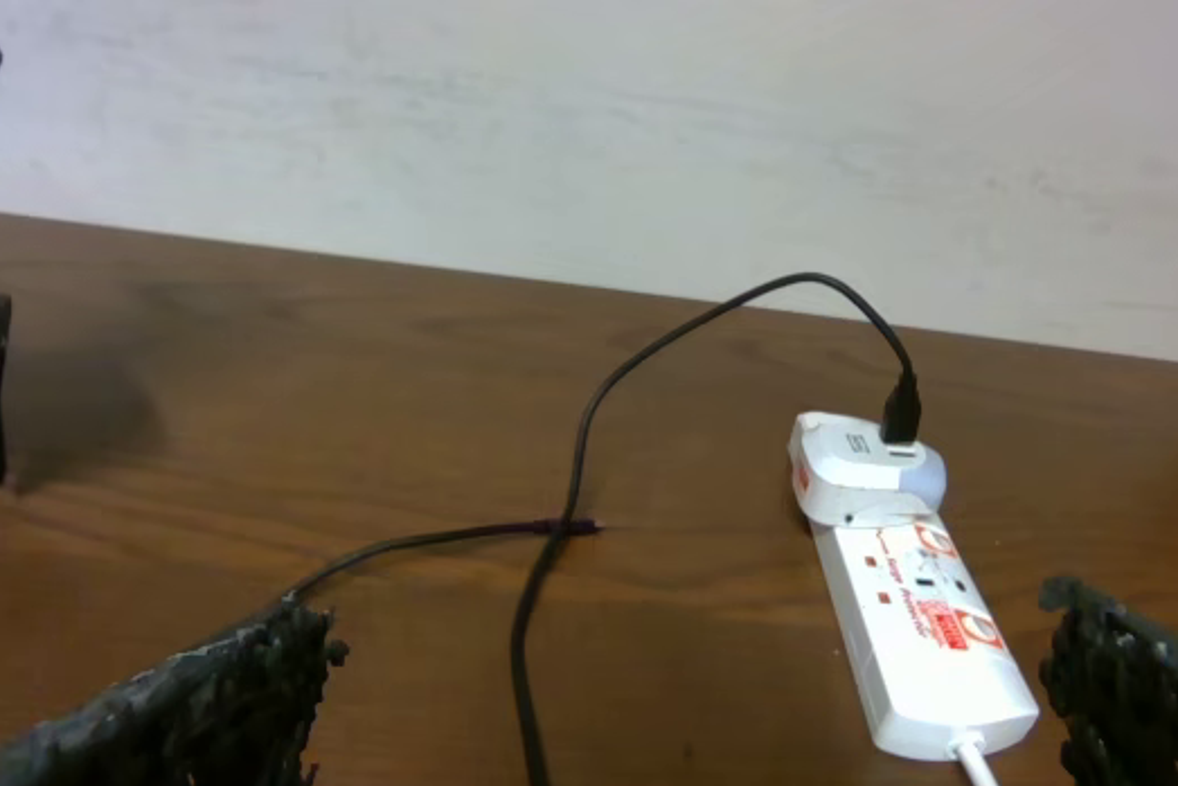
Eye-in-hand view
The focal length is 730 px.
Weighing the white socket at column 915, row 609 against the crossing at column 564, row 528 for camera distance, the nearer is the white socket.
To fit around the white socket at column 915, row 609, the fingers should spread 6cm.
